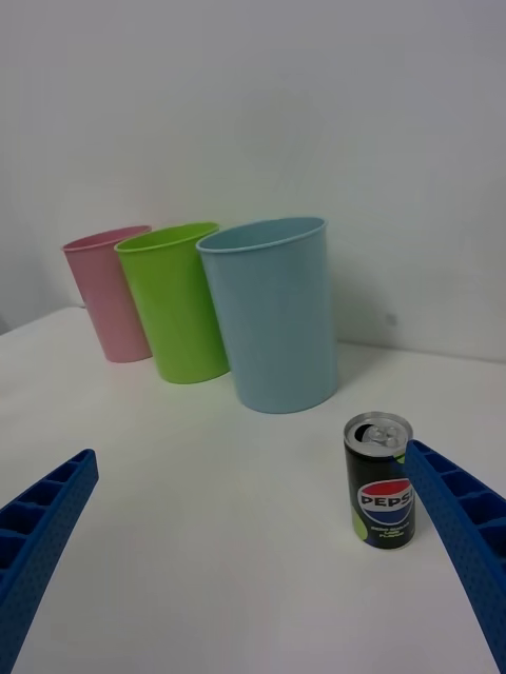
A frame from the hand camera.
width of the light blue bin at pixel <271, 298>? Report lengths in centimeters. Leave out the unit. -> 13.8
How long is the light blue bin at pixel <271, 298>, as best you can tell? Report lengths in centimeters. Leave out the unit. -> 26.6
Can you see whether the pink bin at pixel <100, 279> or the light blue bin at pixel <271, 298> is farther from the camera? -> pink bin
